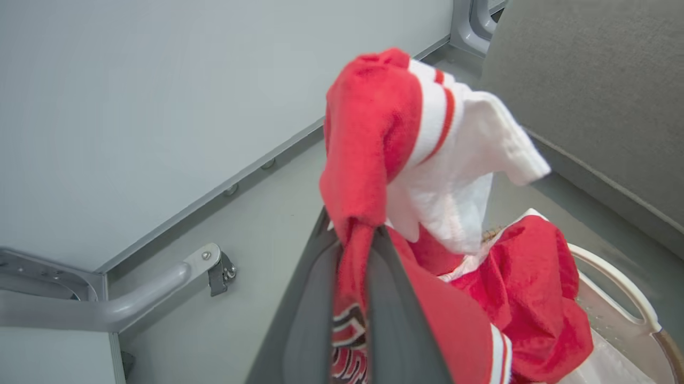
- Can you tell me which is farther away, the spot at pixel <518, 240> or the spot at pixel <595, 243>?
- The spot at pixel <595, 243>, I'd say.
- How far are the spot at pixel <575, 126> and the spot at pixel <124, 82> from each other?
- That's roughly 60.3 cm.
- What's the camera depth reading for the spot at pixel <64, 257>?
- About 41.0 cm from the camera.
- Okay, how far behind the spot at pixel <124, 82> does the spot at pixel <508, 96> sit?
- It's 8.1 cm deeper.
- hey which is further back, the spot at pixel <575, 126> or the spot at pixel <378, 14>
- the spot at pixel <378, 14>
